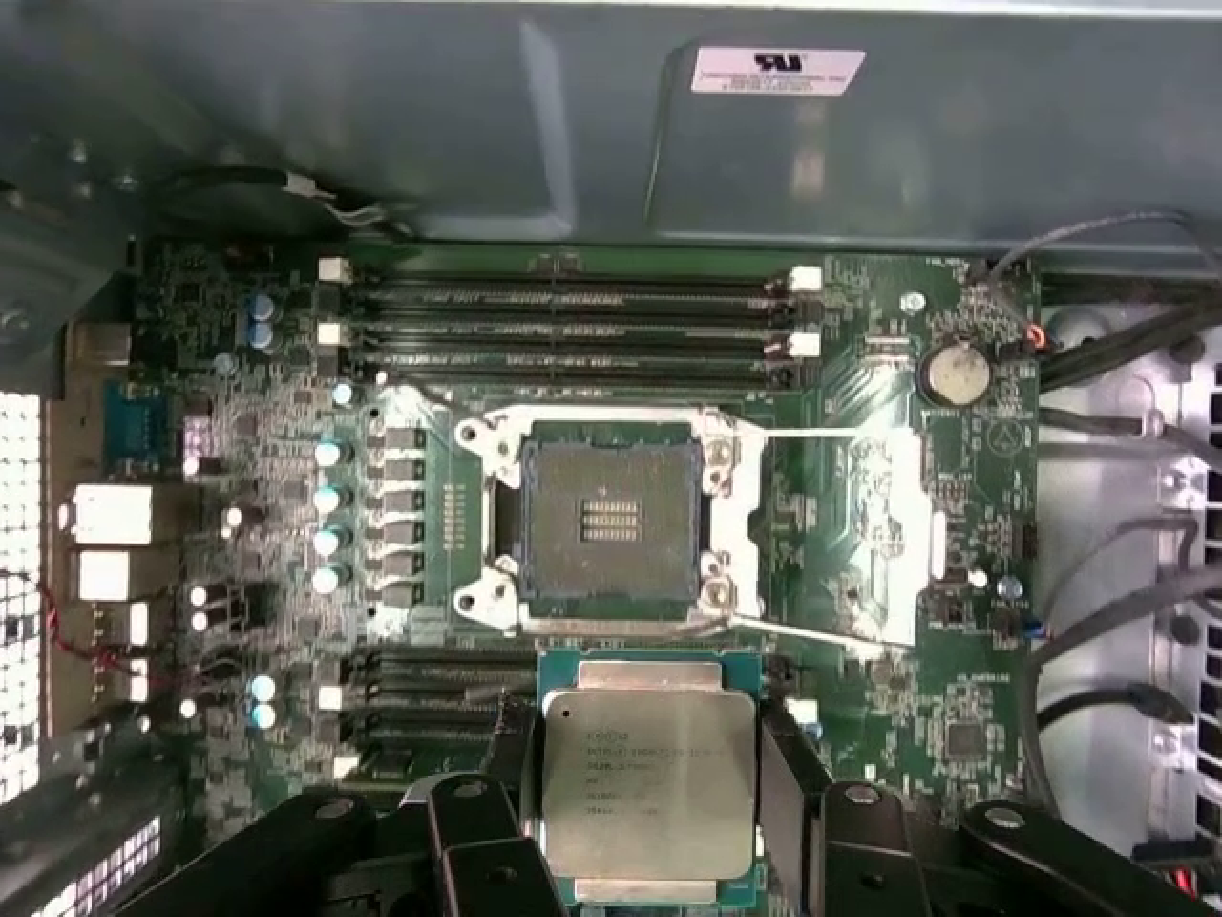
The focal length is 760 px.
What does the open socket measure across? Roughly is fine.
9 cm
